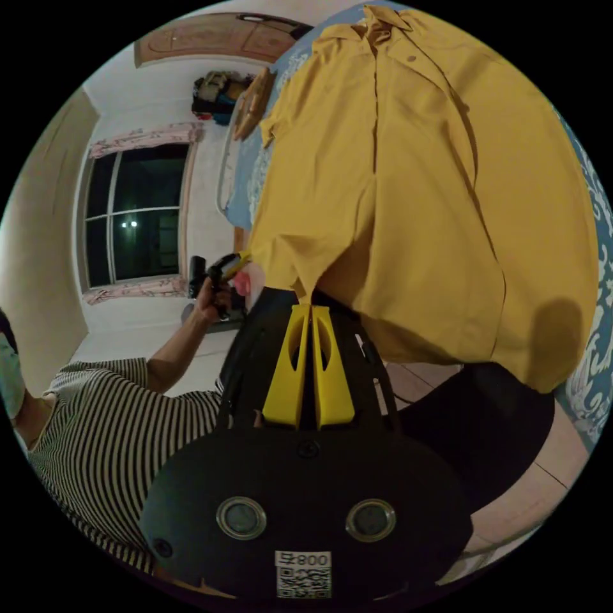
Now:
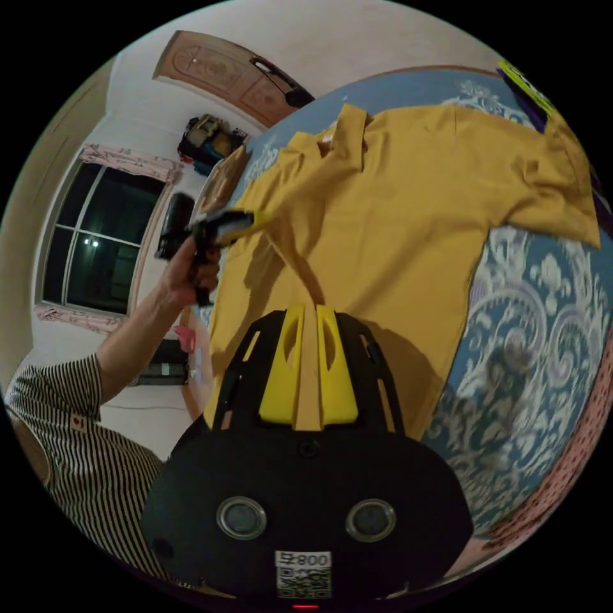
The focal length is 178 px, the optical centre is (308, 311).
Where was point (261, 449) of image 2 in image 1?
on the gripper
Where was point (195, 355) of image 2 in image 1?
[251, 297]
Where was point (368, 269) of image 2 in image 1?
out of view
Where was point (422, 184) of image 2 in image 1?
out of view
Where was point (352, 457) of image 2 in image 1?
on the gripper
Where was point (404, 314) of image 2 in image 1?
out of view
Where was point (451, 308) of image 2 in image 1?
out of view
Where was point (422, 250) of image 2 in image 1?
out of view
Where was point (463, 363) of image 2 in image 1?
out of view
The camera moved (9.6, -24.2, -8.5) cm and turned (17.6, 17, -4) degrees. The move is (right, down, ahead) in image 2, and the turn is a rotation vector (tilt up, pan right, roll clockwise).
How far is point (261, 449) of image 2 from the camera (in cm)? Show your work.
Match in image 1: it moves with the camera, so can't triangulate
Depth ≈ 4.5 cm
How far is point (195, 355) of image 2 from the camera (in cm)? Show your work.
Match in image 1: (251, 297)
Lens distortion: too large to triangulate
Depth ≈ 285.7 cm
